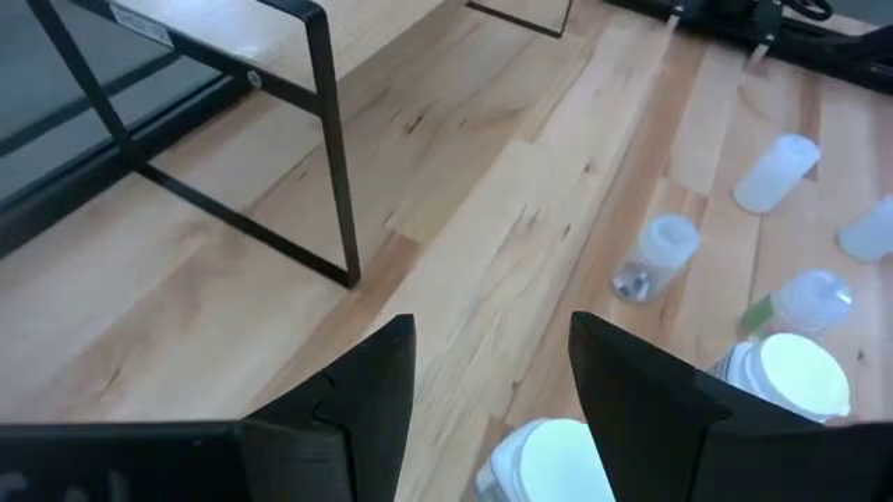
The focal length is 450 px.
Is the white cap located at [667, 239] the wrong answer to 'which is more to the right in this image, the white cap located at [667, 239] or the bottle located at [807, 307]?' Answer: yes
After rotating the frame by 180°, which direction from the white cap located at [667, 239], left or right, would you look to find the bottle located at [807, 307]? Answer: left
